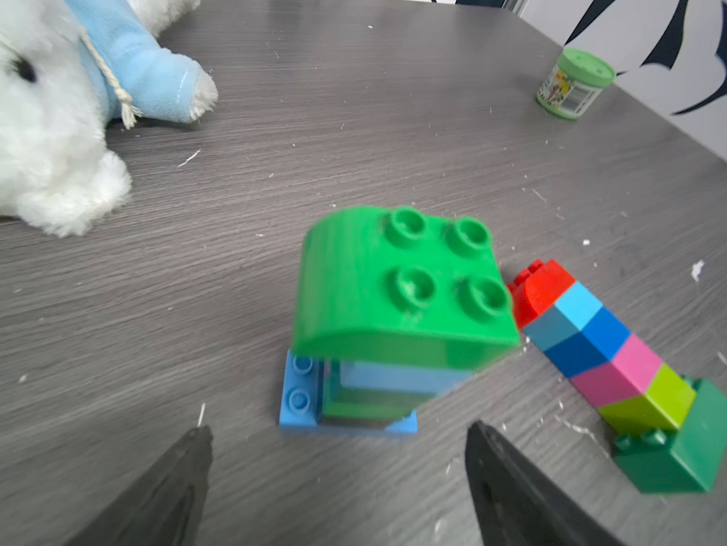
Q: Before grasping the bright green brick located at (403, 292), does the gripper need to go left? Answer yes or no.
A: no
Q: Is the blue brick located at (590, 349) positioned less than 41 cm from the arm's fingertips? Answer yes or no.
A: yes
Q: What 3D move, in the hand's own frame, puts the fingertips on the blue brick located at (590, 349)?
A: 14.4 cm to the right; 3.0 cm down; 7.6 cm forward
